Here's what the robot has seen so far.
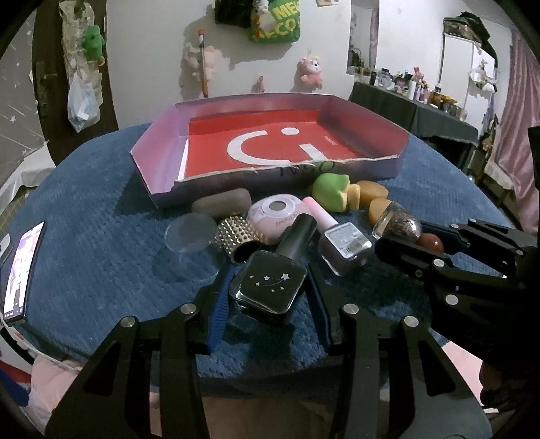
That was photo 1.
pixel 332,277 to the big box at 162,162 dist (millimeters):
230
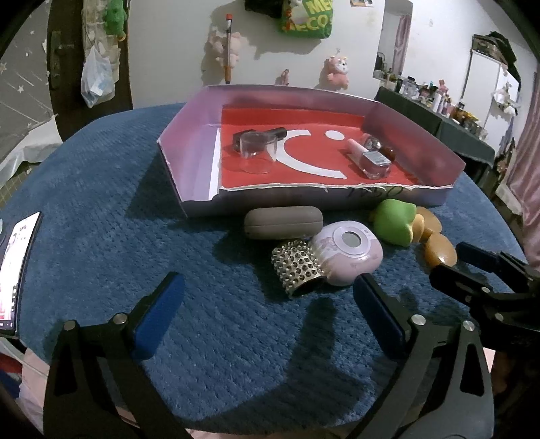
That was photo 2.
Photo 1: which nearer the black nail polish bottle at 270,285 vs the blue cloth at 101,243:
black nail polish bottle
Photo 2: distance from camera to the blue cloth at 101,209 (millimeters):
160
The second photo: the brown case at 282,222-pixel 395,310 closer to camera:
pixel 395,310
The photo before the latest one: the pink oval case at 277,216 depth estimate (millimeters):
160
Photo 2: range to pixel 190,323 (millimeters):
105
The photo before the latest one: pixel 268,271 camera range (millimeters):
107
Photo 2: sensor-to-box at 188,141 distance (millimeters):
183
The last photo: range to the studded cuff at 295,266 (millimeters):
119
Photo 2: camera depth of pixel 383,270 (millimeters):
139
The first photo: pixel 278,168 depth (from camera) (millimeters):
184
